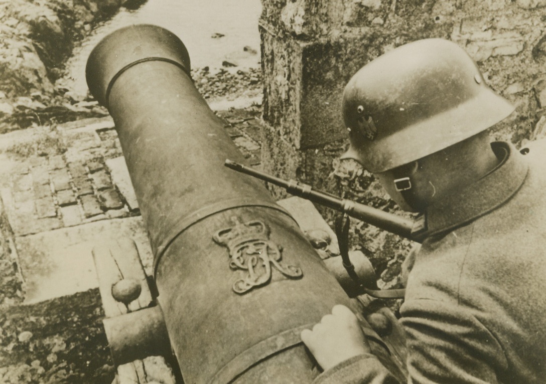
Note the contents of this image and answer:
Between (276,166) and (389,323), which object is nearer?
(389,323)

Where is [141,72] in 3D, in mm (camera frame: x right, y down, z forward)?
(-770, -699, 2449)

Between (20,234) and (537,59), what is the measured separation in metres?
4.42

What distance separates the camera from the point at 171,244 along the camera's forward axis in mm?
1828

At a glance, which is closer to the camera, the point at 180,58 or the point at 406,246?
the point at 180,58

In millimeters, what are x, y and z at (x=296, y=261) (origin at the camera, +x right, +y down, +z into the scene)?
(94, 276, 1644)

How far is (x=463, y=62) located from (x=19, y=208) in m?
3.96

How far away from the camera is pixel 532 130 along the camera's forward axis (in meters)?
3.46

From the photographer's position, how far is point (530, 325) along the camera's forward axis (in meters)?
1.16

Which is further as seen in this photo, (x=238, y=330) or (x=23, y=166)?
(x=23, y=166)

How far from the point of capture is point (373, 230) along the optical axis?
3.25m

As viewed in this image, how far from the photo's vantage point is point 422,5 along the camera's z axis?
2787 mm

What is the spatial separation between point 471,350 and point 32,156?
16.1ft

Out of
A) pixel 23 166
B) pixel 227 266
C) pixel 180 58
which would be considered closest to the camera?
pixel 227 266

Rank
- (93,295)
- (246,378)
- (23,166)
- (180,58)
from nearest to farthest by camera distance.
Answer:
1. (246,378)
2. (180,58)
3. (93,295)
4. (23,166)

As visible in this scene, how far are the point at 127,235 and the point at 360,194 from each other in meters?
2.07

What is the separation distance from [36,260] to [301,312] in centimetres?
272

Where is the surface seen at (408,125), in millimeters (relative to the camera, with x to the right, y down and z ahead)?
(479, -236, 1474)

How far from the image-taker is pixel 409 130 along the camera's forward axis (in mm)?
1470

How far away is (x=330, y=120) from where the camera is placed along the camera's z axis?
2955mm

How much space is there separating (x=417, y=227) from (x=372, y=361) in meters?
0.50

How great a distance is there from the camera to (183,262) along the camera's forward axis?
68.0 inches

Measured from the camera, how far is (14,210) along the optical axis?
12.7 ft
